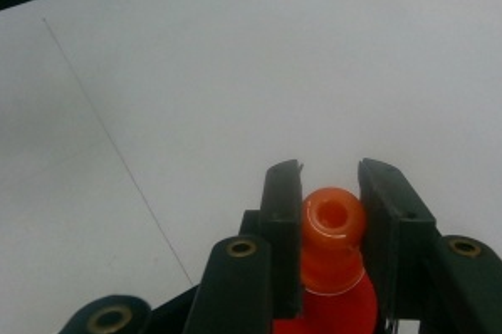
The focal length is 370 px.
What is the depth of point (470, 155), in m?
0.178
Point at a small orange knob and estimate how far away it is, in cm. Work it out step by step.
Location: (334, 215)
Endpoints: (331, 294), (334, 189)
Size in the image = sqrt((334 - 331)^2 + (294 - 189)^2) = 105 px
Physical size ≈ 2.8 cm
Distance = focal length * physical size / size in the image = 370 * 2.8 / 105 = 9.9 cm
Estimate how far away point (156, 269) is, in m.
0.156
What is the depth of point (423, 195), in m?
0.165
